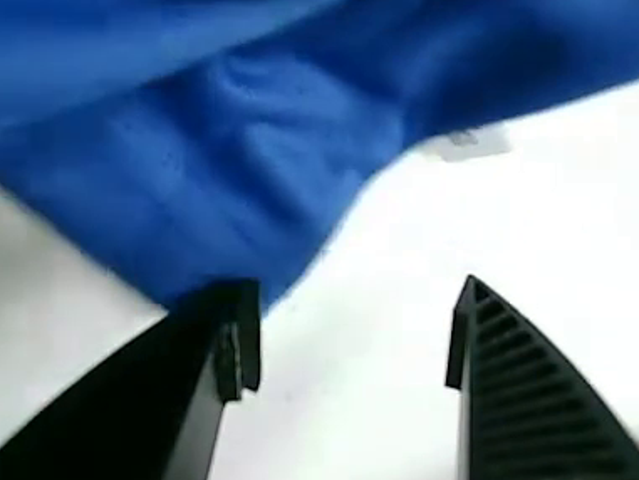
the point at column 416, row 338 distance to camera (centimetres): 16.7
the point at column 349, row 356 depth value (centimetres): 16.4
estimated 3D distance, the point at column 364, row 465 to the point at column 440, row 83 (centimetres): 10.3
